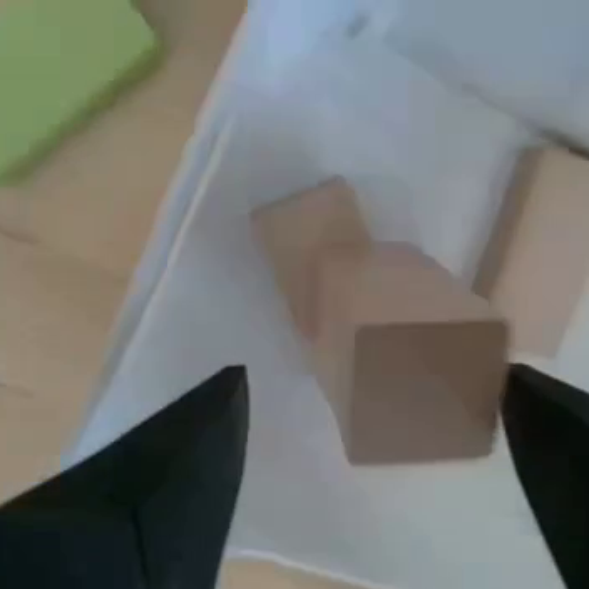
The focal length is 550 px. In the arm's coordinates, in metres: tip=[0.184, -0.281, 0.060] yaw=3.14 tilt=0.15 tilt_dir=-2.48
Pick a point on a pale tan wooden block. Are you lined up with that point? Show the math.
Pale tan wooden block: pixel (412, 362)
Spot straight below the gripper: (381, 393)
Offset right in the picture ≈ 0.003 m
Offset up in the picture ≈ 0.010 m
Picture right, in the arm's axes = (cos(yaw), sin(yaw)) = (cos(3.14), sin(3.14)) = (-1.000, 0.002)
Picture up, in the arm's axes = (-sin(yaw), cos(yaw)) = (-0.002, -1.000)
Move = offset right * picture right + offset up * picture up = 0.003 * (-1.000, 0.002) + 0.010 * (-0.002, -1.000) = (-0.003, -0.010) m
Target = tip + move = (0.184, -0.281) + (-0.003, -0.010) = (0.181, -0.291) m
Distance to move = sqrt((-0.003)^2 + (-0.010)^2) = 0.010 m
Lined up (within 0.02 m)? 0.010 < 0.02, so yes
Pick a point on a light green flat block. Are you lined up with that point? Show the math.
Light green flat block: pixel (27, 84)
Spot straight below the gripper: (381, 393)
Offset right in the picture ≈ -0.082 m
Offset up in the picture ≈ 0.063 m
Picture right, in the arm's axes = (cos(yaw), sin(yaw)) = (cos(3.14), sin(3.14)) = (-1.000, 0.002)
Picture up, in the arm's axes = (-sin(yaw), cos(yaw)) = (-0.002, -1.000)
Move = offset right * picture right + offset up * picture up = -0.082 * (-1.000, 0.002) + 0.063 * (-0.002, -1.000) = (0.082, -0.063) m
Target = tip + move = (0.184, -0.281) + (0.082, -0.063) = (0.266, -0.344) m
Distance to move = sqrt(0.082^2 + (-0.063)^2) = 0.103 m
Lined up (within 0.02 m)? 0.103 >= 0.02, so no
